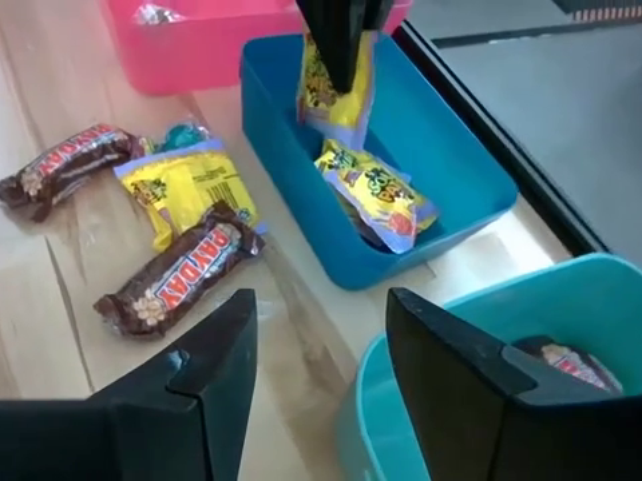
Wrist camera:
(1) Is the yellow candy packet at (x=179, y=179) less or more of a hazard to an arm working on the left side of the view than to one on the right?
[1] less
[2] more
Solution: [2]
(2) In a Cartesian frame with y pointing up over the image, would subtracting the y of the brown candy bar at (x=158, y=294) from the y of the yellow candy packet at (x=179, y=179) give a negative or positive number?
[1] negative
[2] positive
Solution: [2]
(3) If I slice the image with a vertical cut through the gripper, which piece, left or right, would not contain the yellow candy packet at (x=179, y=179)?
[1] right
[2] left
Solution: [1]
